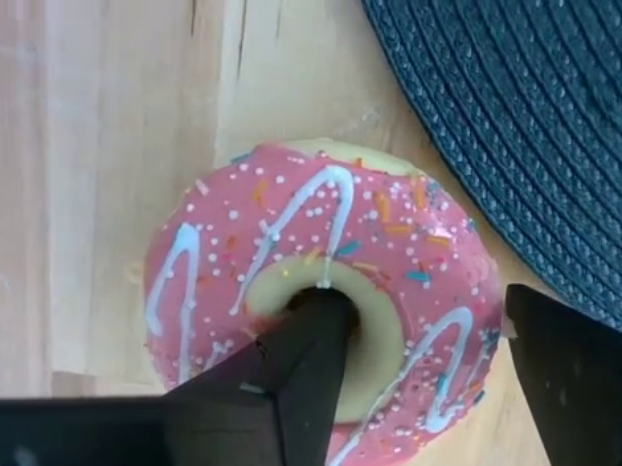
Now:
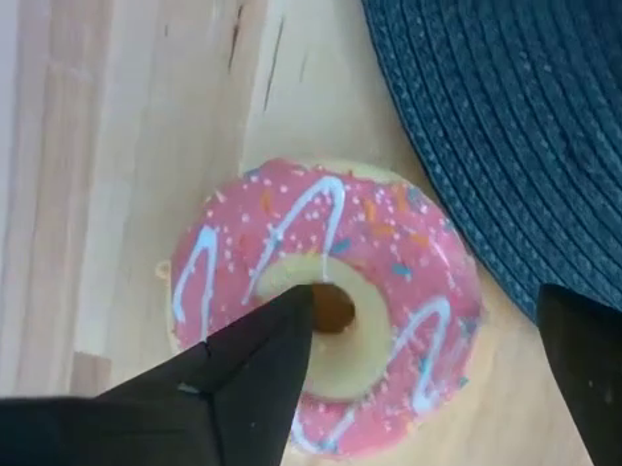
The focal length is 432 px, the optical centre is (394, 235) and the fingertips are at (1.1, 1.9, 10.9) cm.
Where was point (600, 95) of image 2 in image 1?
out of view
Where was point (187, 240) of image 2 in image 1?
[162, 239]
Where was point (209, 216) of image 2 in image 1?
[189, 211]
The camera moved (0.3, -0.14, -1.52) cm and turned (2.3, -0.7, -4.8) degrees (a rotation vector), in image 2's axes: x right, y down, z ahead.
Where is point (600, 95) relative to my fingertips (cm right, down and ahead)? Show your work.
Match in image 1: out of view, so can't triangulate
Depth by eye ≈ 12.0 cm
Right of the camera = (x - centre x) * depth / focal length = (600 - 394) * 12.0 / 432 = 5.7 cm
Down from the camera = (y - centre y) * depth / focal length = (95 - 235) * 12.0 / 432 = -3.9 cm
From the fingertips = (right, down, depth) - fingertips = (5.7, -3.9, 12.0) - (1.1, 1.9, 10.9) = (4.6, -5.8, 1.1) cm
Between the fingers? no
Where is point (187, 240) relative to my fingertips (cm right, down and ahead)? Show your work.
Match in image 1: (162, 239)
Lens distortion: small
Corrected for the turn = (162, 239) rotated by (-2.3, 0.7, 4.8) degrees = (168, 237)
Shift in x = 168 - 187 = -19 px
Pixels from centre = 168 - 394 = -226 px
Depth = (focal length * move right - pixels from centre * move ahead) / shift = (432 * 0.3 - (-226) * (-1.52)) / (-19) = (129.6 - 343.52) / (-19) = -213.92 / (-19) = 11.3 cm
Right of the camera = (x - centre x) * depth / focal length = (187 - 394) * 11.3 / 432 = -5.4 cm
Down from the camera = (y - centre y) * depth / focal length = (240 - 235) * 11.3 / 432 = 0.1 cm
From the fingertips = (right, down, depth) - fingertips = (-5.4, 0.1, 11.3) - (1.1, 1.9, 10.9) = (-6.5, -1.8, 0.4) cm
Between the fingers? no
